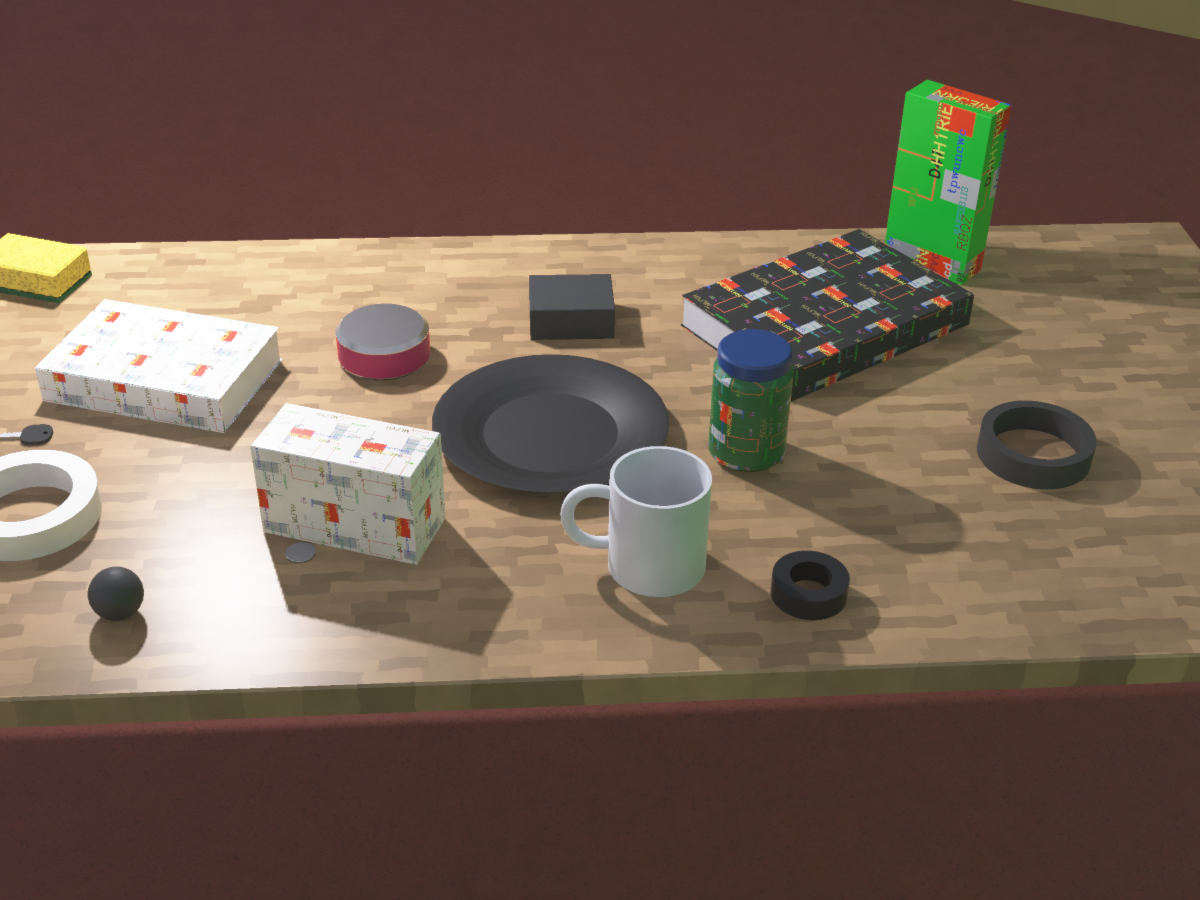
point (143, 126) z-depth (meters): 3.3
the jar at (750, 400) vs the sponge at (41, 268) farther: sponge
point (447, 307) vs point (98, 170) closest: point (447, 307)
spatial distance point (1041, 400) to the sponge at (41, 268) (meters): 1.0
the book at (833, 307) z-depth (meters): 1.4
sensor-to-key at (31, 434) distance (meters): 1.3
